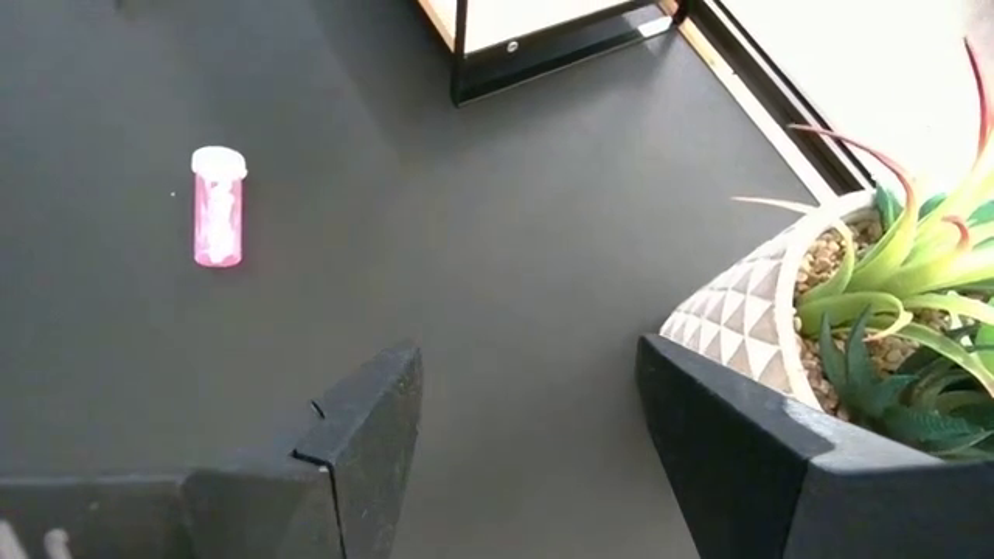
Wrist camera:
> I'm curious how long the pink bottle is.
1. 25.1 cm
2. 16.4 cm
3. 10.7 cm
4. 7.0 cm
4.
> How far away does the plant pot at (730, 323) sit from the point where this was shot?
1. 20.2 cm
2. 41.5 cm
1.
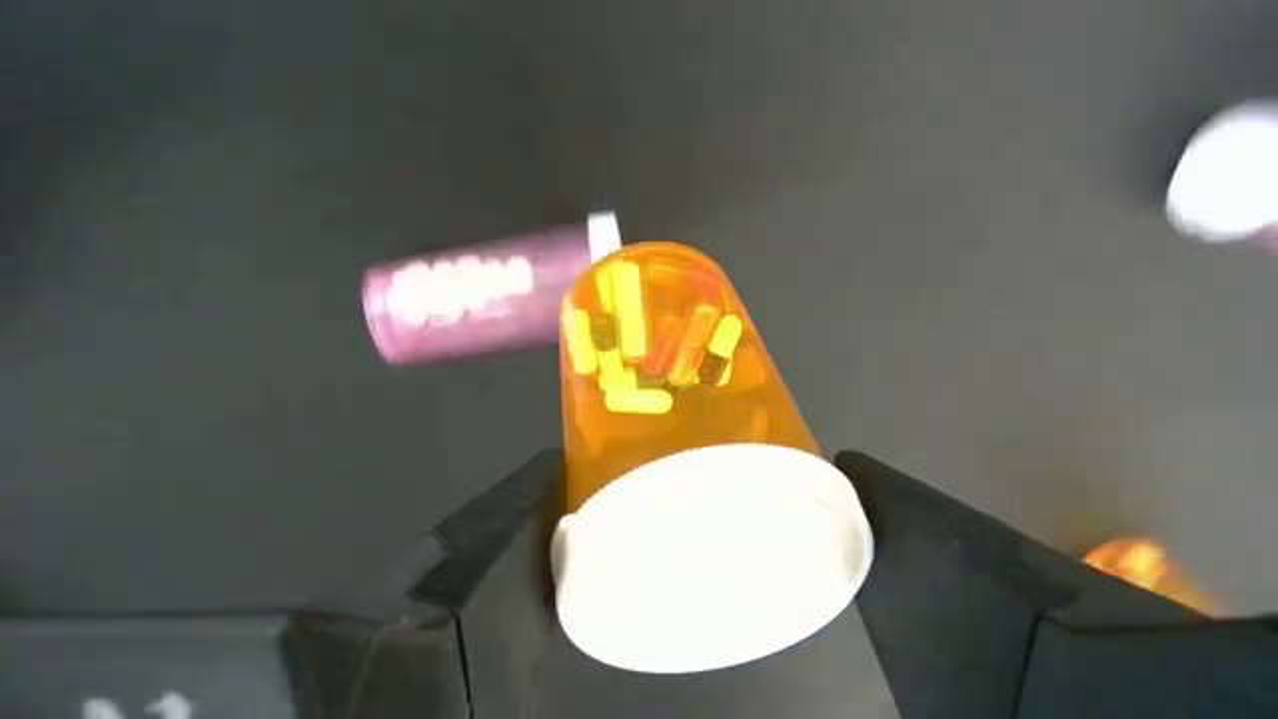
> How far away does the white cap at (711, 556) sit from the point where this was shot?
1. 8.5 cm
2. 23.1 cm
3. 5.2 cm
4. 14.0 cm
1.
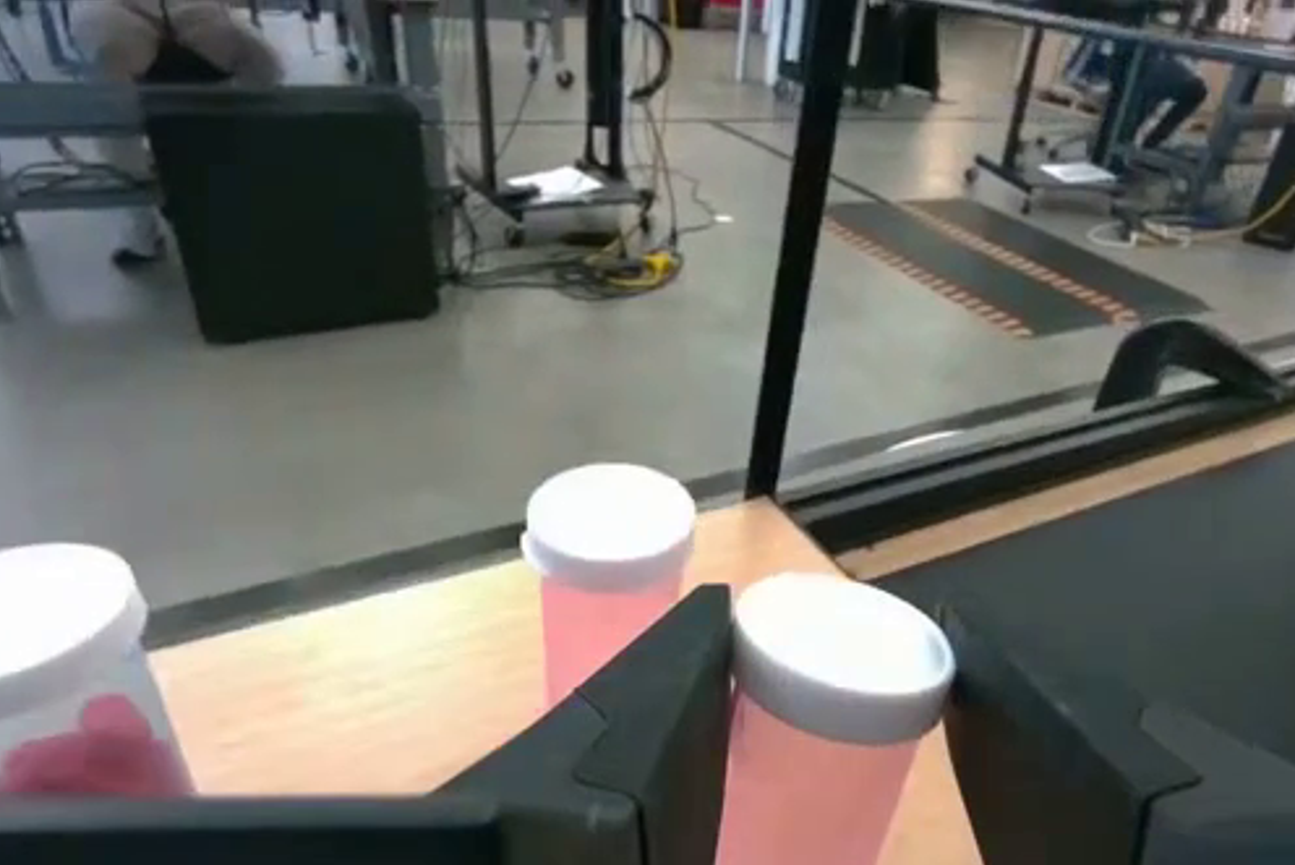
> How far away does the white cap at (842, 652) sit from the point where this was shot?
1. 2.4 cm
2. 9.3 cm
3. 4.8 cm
2.
